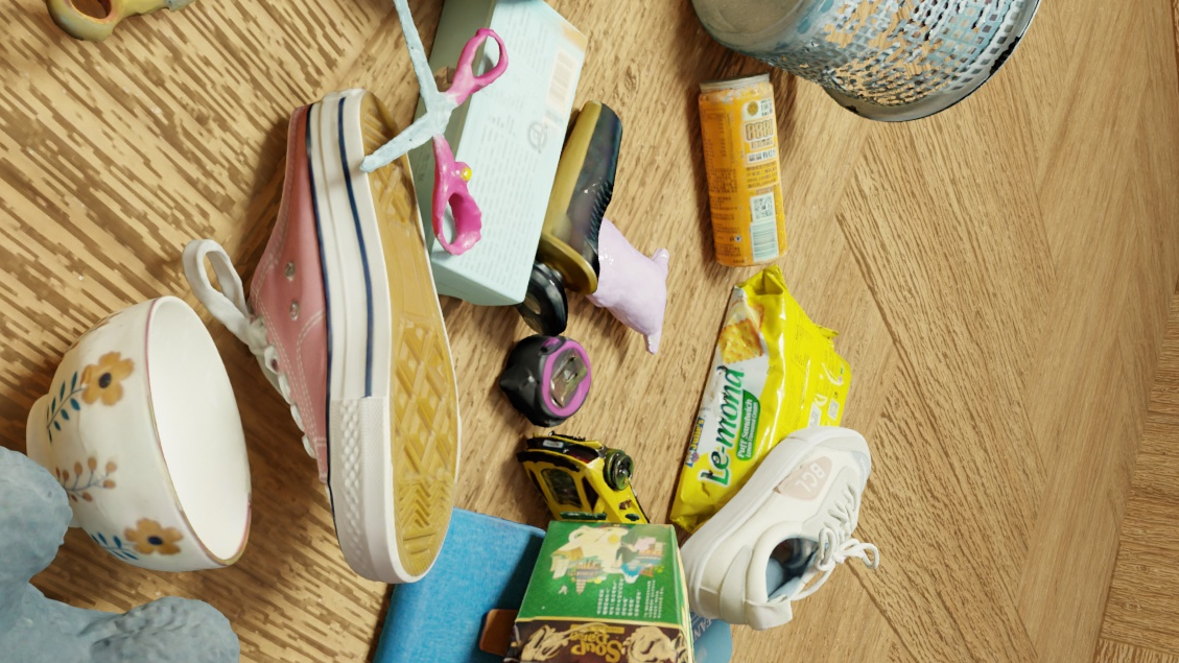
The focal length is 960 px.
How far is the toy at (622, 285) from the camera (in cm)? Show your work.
Edge pixels: (605, 218), (657, 352)
True size across the line of sight ≈ 10.1 cm
Size in pixels = √((657 − 605)² + (352 − 218)²) = 144 px
Depth = focal length × true size ÷ size in pixels = 960 × 10.1 ÷ 144 = 67.3 cm
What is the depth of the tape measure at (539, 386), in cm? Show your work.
Edge pixels: (498, 380), (591, 380)
True size across the line of sight ≈ 6.0 cm
Size in pixels = 591 − 498 = 93 px
Depth = focal length × true size ÷ size in pixels = 960 × 6.0 ÷ 93 = 61.9 cm
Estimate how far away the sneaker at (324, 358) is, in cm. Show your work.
Edge pixels: (289, 124), (439, 548)
True size across the line of sight ≈ 21.7 cm
Size in pixels = √((439 − 289)² + (548 − 124)²) = 450 px
Depth = focal length × true size ÷ size in pixels = 960 × 21.7 ÷ 450 = 46.3 cm
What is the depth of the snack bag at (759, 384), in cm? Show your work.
Edge pixels: (768, 266), (693, 530)
True size across the line of sight ≈ 23.9 cm
Size in pixels = √((768 − 693)² + (530 − 266)²) = 274 px
Depth = focal length × true size ÷ size in pixels = 960 × 23.9 ÷ 274 = 83.7 cm
